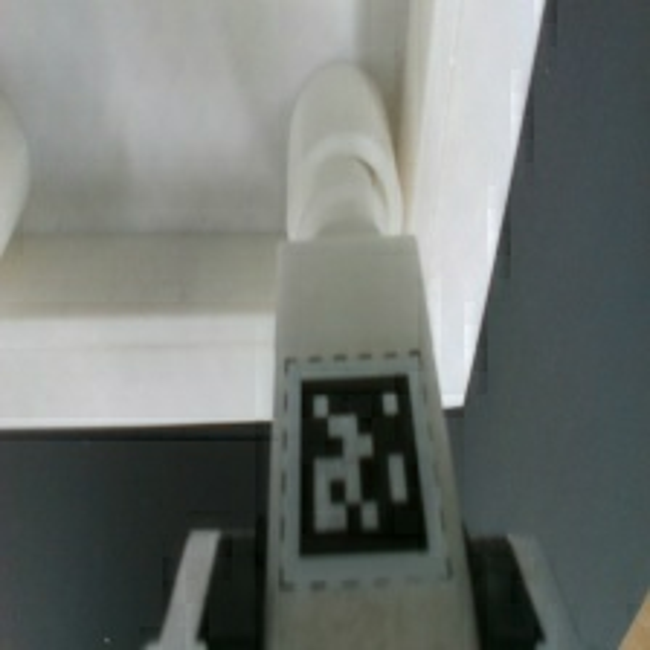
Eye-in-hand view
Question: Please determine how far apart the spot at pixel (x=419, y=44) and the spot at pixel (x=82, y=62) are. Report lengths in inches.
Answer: About 3.7 inches.

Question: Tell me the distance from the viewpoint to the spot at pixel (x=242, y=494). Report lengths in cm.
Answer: About 21.6 centimeters.

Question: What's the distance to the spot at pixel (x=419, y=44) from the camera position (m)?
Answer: About 0.119 meters.

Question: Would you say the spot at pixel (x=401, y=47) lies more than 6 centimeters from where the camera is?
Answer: Yes.

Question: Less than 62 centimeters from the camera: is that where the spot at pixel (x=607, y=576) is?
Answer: Yes.

